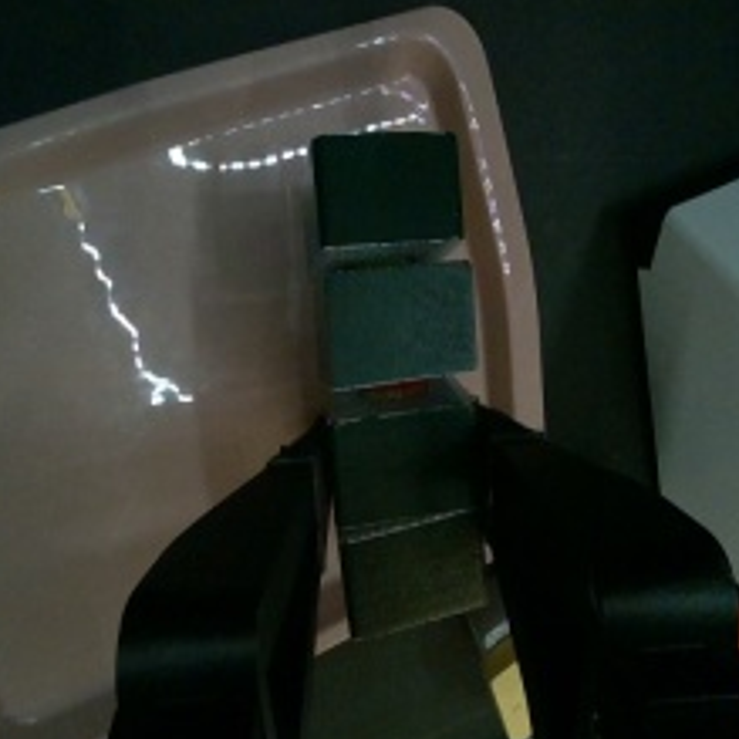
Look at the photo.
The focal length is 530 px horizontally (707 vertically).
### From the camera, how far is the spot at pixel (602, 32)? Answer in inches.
7.0 inches

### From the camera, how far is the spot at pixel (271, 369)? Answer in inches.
6.9 inches

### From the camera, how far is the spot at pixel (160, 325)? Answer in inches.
6.5 inches

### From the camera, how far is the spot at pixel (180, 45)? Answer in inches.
6.1 inches

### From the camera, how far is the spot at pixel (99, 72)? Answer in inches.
6.0 inches

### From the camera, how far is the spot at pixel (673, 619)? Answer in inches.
2.8 inches

